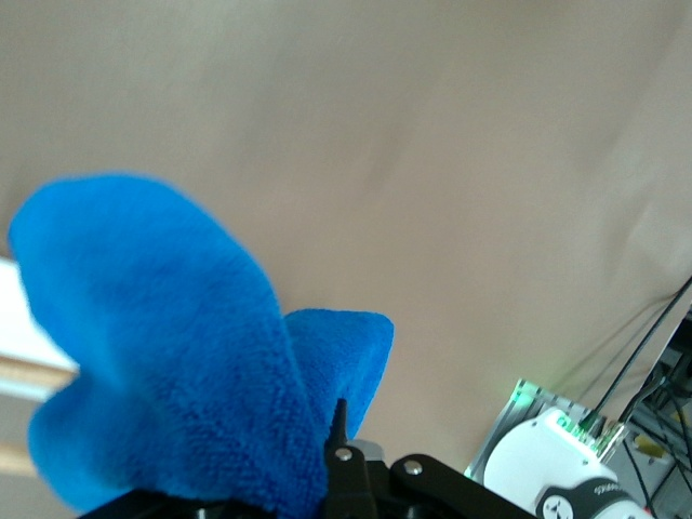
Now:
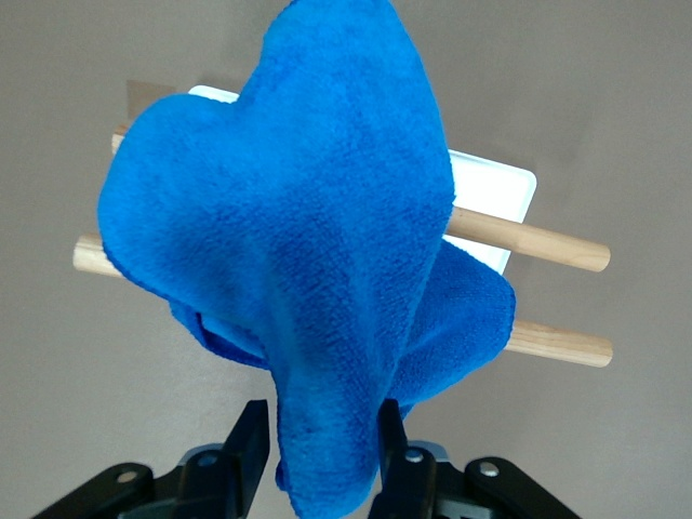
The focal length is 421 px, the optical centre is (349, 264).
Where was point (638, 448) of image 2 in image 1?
out of view
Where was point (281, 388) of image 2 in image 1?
moved
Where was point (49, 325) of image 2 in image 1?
out of view
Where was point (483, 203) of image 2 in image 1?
hidden
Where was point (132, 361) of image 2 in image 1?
out of view
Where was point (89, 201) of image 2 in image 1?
out of view
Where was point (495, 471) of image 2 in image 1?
on the gripper
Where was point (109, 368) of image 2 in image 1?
out of view
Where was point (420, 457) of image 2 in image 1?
on the gripper
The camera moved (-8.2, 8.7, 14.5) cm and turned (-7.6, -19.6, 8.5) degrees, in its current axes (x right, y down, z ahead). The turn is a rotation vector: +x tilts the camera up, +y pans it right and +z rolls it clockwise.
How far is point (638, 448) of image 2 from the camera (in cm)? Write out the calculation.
Same point in image 1: out of view, so can't triangulate
Estimated depth ≈ 39.5 cm
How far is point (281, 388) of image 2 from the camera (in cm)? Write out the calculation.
Same point in image 1: it moved, so can't triangulate
Estimated depth ≈ 12.8 cm
